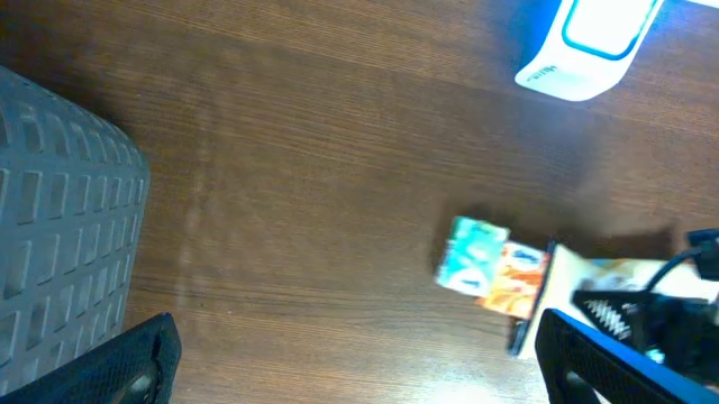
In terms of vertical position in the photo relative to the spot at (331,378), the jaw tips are further up.
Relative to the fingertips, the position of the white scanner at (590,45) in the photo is higher.
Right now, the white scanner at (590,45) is 0.369m from the gripper tips.
